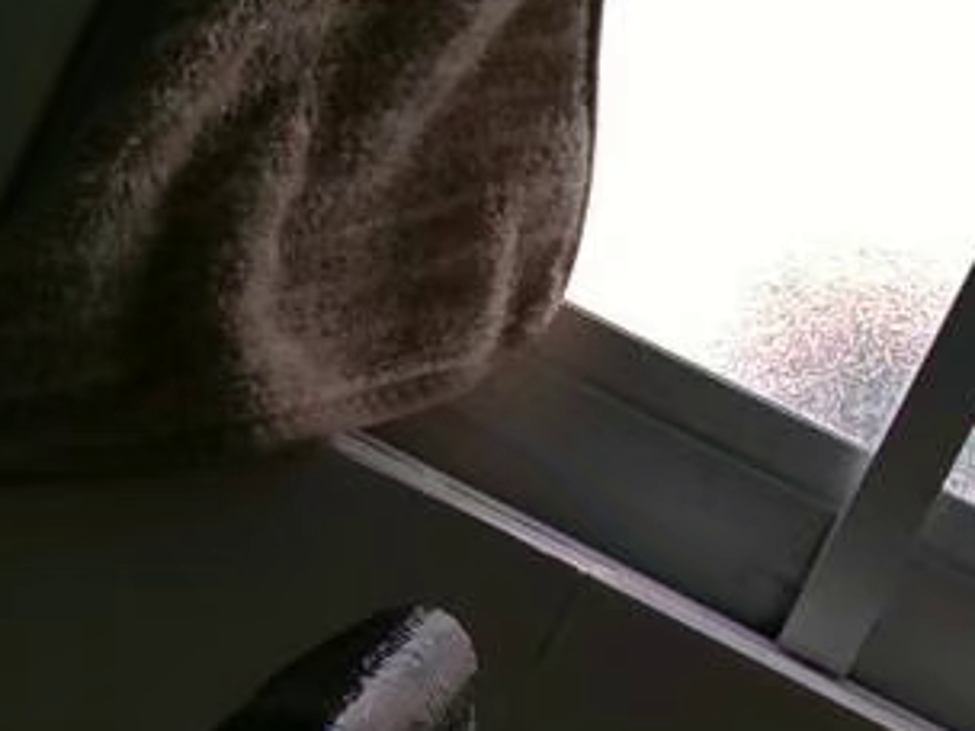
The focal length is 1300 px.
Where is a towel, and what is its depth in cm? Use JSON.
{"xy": [242, 149], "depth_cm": 26.4}
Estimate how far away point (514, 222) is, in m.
0.317
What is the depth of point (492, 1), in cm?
30.2
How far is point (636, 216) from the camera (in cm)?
36.8
